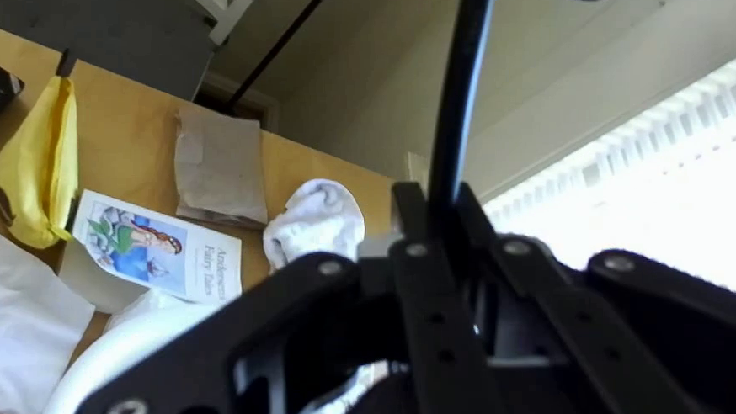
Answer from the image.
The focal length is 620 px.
In the camera's image, would moving the yellow pouch straight to the right head it toward the booklet?
yes

If the photo were a map with north at the top, would the yellow pouch be north of the booklet?
yes

Suppose you tipped the photo onto its side so its top edge faced right. Which of the booklet or the yellow pouch would sit nearer the right edge?
the yellow pouch

To push the booklet off the nearer of the photo's left and right edges, which side of it do I poke, right or left?
right

Would tapping the yellow pouch from the right move it closer to the middle of the image?
no

